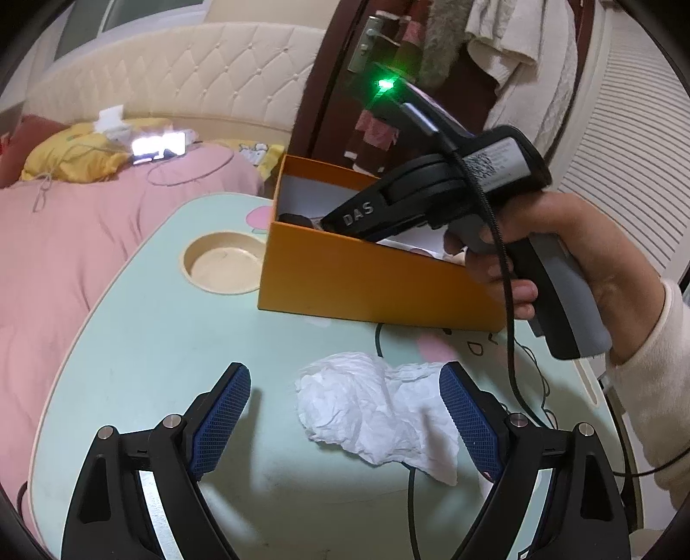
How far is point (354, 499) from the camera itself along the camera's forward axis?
10.1cm

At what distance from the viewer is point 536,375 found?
214 mm

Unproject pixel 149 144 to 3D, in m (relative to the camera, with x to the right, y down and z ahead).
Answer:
(-0.538, -0.408, 0.497)

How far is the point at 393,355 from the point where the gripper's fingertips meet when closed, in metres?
0.062

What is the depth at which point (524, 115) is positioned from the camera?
0.482m

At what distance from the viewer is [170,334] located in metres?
0.133

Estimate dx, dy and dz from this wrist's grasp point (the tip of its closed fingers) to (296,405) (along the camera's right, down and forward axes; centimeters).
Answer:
(-2.6, 2.6, 0.2)

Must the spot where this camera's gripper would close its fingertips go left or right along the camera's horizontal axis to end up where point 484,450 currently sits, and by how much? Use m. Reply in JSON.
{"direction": "right", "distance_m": 0.046}

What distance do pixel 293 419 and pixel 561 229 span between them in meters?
0.163

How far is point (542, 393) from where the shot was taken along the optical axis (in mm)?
197

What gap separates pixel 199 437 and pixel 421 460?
0.390 feet

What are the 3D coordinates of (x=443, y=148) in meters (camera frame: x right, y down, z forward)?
(0.044, -0.063, 0.099)

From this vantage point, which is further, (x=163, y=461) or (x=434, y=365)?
(x=434, y=365)

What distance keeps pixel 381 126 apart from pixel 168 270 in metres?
0.601

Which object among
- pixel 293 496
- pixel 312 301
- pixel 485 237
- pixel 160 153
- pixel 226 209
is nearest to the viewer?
pixel 293 496

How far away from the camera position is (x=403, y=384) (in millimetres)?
160

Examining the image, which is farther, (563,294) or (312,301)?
(312,301)

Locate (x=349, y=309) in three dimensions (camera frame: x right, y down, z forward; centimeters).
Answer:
(0.3, 1.2, 17.7)

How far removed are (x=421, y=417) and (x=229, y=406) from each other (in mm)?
112

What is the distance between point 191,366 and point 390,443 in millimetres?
113

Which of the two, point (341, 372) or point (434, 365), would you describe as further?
point (434, 365)

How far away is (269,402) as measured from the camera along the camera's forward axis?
5.05 inches

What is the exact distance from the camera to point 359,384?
12.6cm

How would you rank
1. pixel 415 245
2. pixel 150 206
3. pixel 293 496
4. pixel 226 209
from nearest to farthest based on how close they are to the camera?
pixel 293 496
pixel 226 209
pixel 415 245
pixel 150 206

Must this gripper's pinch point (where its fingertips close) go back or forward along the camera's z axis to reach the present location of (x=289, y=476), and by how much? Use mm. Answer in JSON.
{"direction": "back", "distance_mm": 29}

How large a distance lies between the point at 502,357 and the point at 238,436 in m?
0.231

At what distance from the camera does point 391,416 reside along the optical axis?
12.6cm
